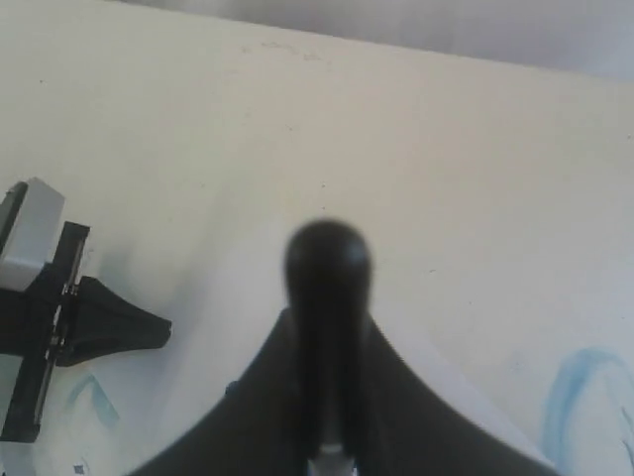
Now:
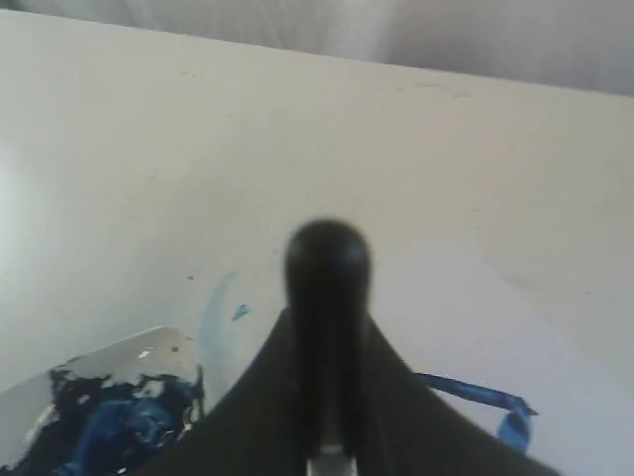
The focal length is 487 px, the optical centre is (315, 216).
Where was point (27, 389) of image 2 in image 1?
out of view
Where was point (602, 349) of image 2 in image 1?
[450, 334]
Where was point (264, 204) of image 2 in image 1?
[83, 186]
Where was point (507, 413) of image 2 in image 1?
hidden
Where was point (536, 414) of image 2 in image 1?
hidden
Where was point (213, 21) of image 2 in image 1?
out of view
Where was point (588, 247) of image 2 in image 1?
[439, 224]
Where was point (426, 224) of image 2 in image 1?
[273, 205]
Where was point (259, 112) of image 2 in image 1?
[78, 71]
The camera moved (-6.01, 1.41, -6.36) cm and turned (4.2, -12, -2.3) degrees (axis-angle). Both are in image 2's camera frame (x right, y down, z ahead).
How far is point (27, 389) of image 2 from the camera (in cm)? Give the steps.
Same point in image 1: out of view, so can't triangulate
Estimated depth ~ 50.9 cm
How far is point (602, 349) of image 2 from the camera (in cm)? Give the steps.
Same point in image 1: (450, 334)
Lens distortion: small
With the camera's turn undone = (450, 334) rotated by (-4.2, 12, 2.3) degrees = (567, 393)
Parallax in y = 393 - 349 = 44 px
Pixels from centre = 393 - 216 = 177 px
Depth = (focal length * move down - pixels from centre * move ahead) / parallax = (487 * 1.41 - 177 * (-6.36)) / 44 = (686.67 - (-1125.72)) / 44 = 1812.39 / 44 = 41.2 cm
